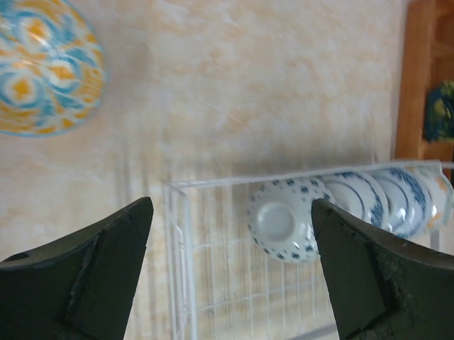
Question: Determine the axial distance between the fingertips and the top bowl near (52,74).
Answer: 16.0 cm more.

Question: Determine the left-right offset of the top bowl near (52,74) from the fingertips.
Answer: I'd say 17.6 cm left.

